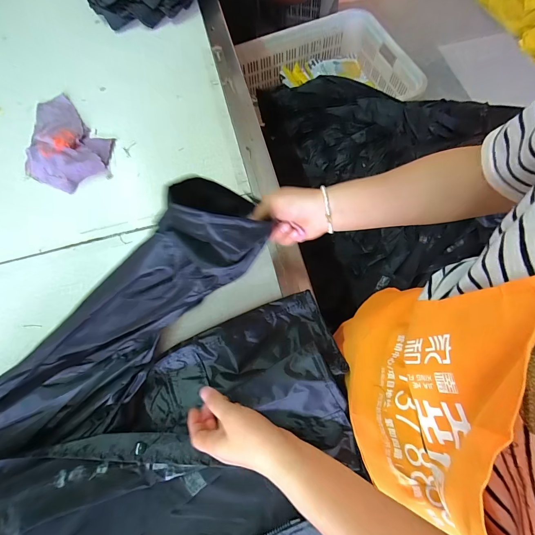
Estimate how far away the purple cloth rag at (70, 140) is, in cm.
58.8
